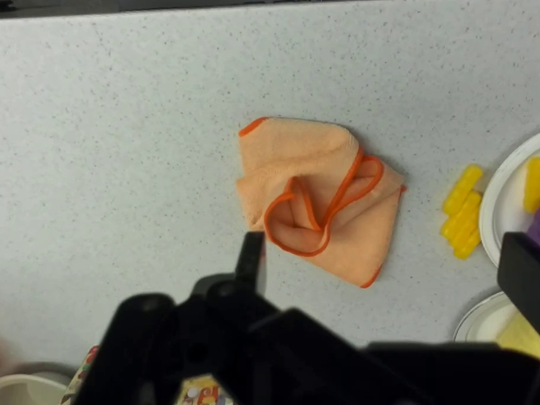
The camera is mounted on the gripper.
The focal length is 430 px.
Prompt: Relative to the round white plate at <486, 318>, is steering to the left a move toward or away from it?
[1] toward [2] away from
Response: [2]

Prompt: If the image were rotated a full 360 degrees, which side would the round white plate at <486, 318> be on, left or right?
[1] right [2] left
Response: [1]

